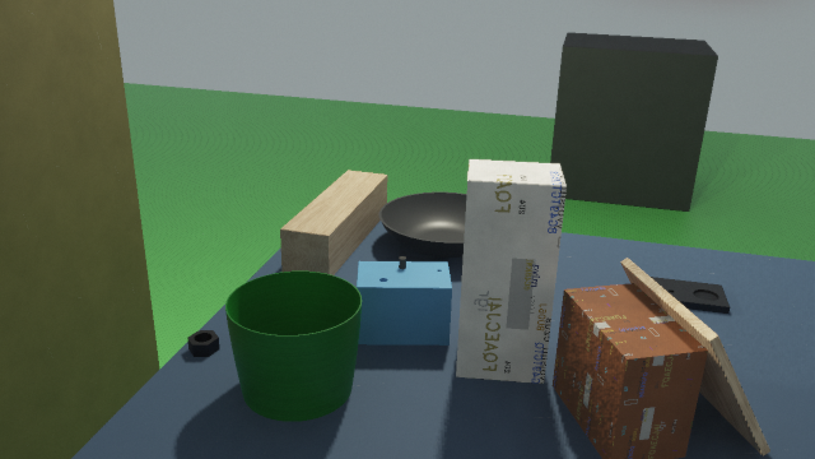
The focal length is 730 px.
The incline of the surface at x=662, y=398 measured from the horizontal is 90 degrees.
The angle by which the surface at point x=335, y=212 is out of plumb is 90 degrees.
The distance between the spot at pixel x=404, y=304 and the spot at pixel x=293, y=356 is 0.16m.
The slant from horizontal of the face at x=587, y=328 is 89 degrees.
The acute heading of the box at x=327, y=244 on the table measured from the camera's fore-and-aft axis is 15 degrees.
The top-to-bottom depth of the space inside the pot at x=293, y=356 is 0.08m.
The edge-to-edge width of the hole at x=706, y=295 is 0.03m.
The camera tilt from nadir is 67 degrees.
